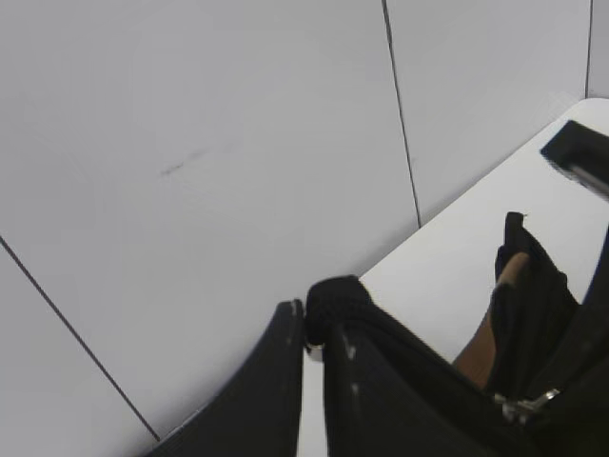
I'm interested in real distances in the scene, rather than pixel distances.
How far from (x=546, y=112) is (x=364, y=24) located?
0.380m

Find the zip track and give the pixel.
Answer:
[334, 296]

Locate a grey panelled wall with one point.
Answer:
(238, 144)

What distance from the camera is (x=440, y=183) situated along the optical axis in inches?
22.97

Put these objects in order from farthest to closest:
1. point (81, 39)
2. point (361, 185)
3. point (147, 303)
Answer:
point (361, 185)
point (147, 303)
point (81, 39)

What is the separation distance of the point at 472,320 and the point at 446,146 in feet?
0.733

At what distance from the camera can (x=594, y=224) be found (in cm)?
50.2

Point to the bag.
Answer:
(533, 305)

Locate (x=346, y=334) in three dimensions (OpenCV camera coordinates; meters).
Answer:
(0.008, 0.025, 0.098)

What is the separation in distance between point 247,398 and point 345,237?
0.442 m

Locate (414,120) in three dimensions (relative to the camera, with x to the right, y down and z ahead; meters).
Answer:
(0.118, -0.105, 0.519)

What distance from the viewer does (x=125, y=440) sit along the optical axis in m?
0.421

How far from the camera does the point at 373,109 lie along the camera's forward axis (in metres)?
0.478

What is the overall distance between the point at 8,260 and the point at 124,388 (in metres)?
0.155

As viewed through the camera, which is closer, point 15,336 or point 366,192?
point 15,336

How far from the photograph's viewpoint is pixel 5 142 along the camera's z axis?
29.7 centimetres

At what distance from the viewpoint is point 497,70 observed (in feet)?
1.893

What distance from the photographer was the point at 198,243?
40.5cm

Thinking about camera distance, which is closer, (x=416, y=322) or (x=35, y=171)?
(x=35, y=171)

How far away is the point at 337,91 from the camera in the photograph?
0.442m
